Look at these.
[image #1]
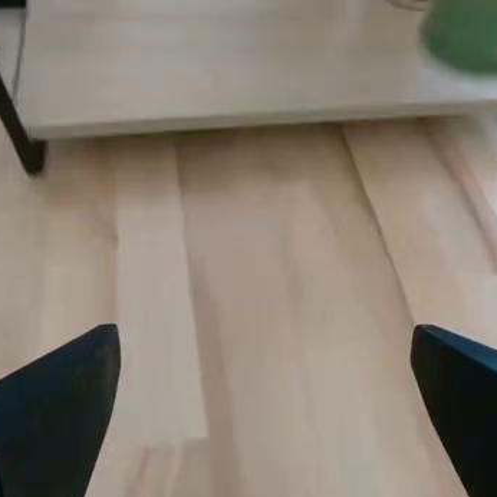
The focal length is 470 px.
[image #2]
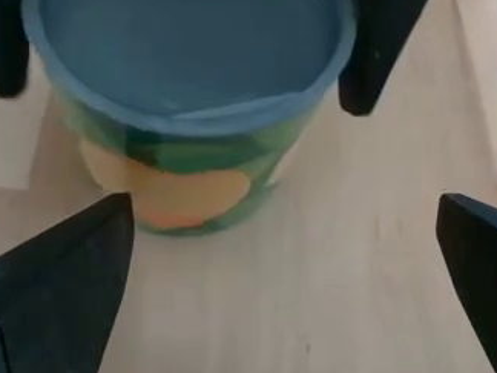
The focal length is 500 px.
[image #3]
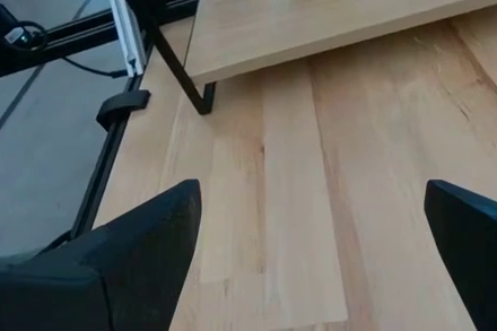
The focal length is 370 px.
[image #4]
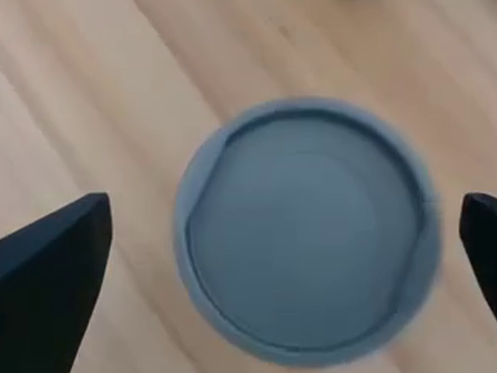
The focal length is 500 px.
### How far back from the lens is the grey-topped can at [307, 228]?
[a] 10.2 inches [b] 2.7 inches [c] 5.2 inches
c

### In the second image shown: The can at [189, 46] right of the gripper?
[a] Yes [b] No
b

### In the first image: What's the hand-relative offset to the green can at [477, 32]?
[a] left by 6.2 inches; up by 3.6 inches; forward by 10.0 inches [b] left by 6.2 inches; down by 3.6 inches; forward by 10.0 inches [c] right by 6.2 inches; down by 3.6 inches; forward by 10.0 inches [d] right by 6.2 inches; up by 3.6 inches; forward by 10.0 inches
d

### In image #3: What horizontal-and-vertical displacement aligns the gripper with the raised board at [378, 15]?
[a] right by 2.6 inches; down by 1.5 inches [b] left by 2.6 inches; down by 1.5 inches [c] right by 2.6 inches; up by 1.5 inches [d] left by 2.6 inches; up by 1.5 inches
c

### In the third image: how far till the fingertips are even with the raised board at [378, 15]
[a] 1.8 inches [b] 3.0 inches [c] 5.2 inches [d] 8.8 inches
d

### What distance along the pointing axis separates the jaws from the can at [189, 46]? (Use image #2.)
0.2 inches.

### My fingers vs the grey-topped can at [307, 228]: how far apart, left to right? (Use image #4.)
Right by 0.2 inches.

